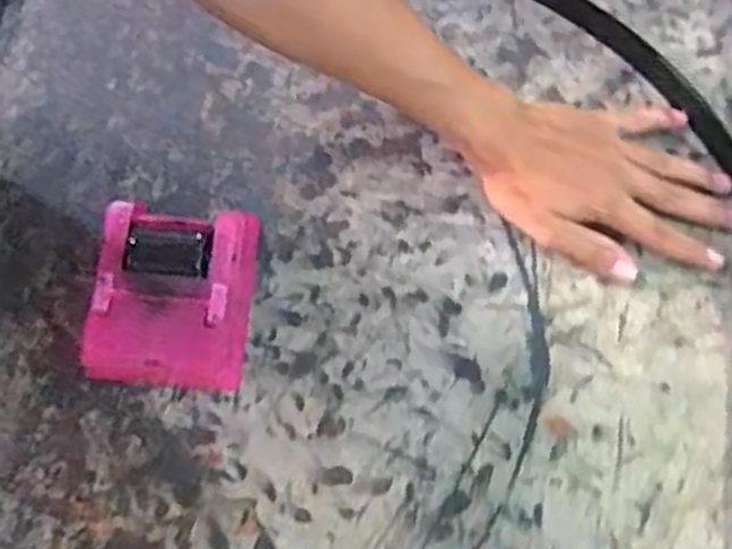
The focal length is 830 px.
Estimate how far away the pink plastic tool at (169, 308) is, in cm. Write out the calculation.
Edge pixels: (176, 216), (160, 386)
Real size parallel to the image plane ≈ 11.2 cm
Apparent size = √((176 − 160)² + (386 − 216)²) = 171 px
Depth = focal length × real size ÷ apparent size = 830 × 11.2 ÷ 171 = 54.4 cm
